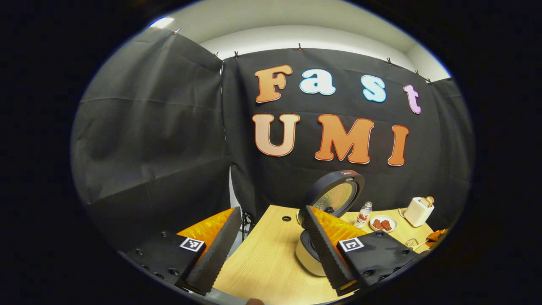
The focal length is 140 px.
Say which is nearer to the lens: the spot at (350, 197) or the spot at (308, 112). Answer in a sentence.
Answer: The spot at (350, 197) is nearer the lens.
please estimate depth for the spot at (233, 108)
Answer in a sentence.
Answer: The camera is 37.5 inches from the spot at (233, 108).
Give me the direct distance from the spot at (233, 108) to the spot at (322, 68). Tell me briefly.
Answer: Somewhere around 29.3 inches.
hey which is further back, the spot at (285, 167) or the spot at (354, 107)
Answer in a sentence.
Answer: I think the spot at (285, 167).
